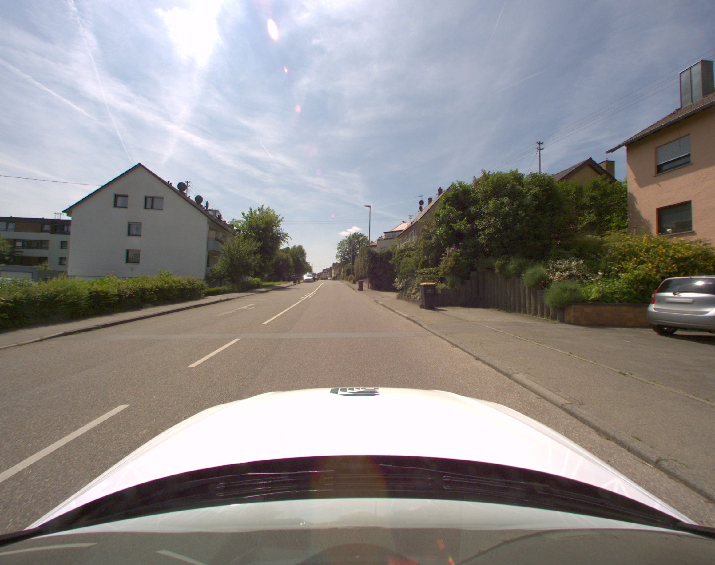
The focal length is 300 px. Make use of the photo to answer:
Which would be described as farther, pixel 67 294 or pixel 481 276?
pixel 481 276

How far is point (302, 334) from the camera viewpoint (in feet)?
25.8

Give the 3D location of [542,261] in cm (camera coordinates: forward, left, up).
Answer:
(1112, -680, 76)

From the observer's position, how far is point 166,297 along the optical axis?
1426cm

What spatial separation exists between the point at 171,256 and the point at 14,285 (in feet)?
72.0

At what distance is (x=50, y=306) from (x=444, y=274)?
14.6 m

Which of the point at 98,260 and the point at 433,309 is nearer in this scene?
the point at 433,309

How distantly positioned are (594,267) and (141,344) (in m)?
14.2

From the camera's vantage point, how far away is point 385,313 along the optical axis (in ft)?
39.3

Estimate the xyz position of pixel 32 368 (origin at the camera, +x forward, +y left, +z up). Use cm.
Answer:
(504, 560, -147)

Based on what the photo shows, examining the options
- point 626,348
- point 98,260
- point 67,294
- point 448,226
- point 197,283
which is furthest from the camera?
point 98,260

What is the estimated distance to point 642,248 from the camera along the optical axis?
10.2 metres

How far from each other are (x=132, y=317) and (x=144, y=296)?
2.71m

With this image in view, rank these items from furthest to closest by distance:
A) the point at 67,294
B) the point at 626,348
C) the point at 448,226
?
the point at 448,226, the point at 67,294, the point at 626,348

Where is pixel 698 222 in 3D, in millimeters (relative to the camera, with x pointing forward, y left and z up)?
(12306, -13724, 2390)

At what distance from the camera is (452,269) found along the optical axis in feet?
45.5

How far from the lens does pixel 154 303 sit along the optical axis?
13.3 m

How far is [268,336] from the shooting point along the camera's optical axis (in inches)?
298

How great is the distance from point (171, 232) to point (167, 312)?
20.4 metres

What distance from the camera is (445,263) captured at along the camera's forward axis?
1420 cm

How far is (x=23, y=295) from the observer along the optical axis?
8.03 m

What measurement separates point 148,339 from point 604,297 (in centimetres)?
1297

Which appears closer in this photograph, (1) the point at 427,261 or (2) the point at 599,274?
(2) the point at 599,274
